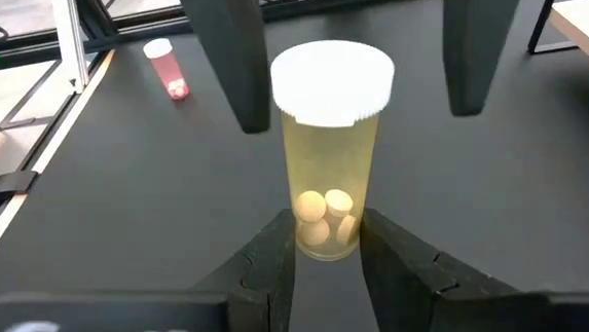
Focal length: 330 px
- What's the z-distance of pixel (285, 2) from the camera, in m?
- Depth: 0.457 m.
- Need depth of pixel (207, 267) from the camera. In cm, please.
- About 23.2 cm from the camera.
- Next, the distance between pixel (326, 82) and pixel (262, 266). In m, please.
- Approximately 0.043 m.
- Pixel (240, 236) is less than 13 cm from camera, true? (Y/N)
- N
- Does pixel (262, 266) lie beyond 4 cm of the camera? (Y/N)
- Y
